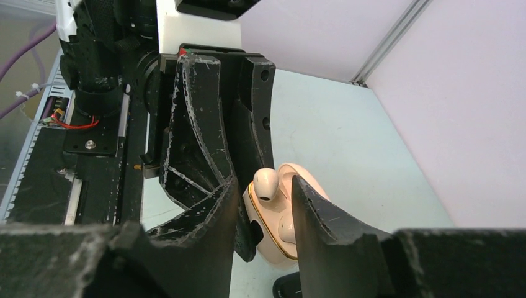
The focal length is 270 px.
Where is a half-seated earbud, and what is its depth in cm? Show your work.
Position in the image: (265, 181)
Endpoints: (261, 200), (268, 168)
Size in the image = √((268 − 261)² + (200 − 168)²) = 33 px
Actual size ≈ 1.8 cm
Distance from the camera = focal length × actual size ÷ size in the image = 270 × 1.8 ÷ 33 = 14.7 cm
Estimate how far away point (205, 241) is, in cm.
7.1
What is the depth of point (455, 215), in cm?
65.2
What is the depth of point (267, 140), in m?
0.185
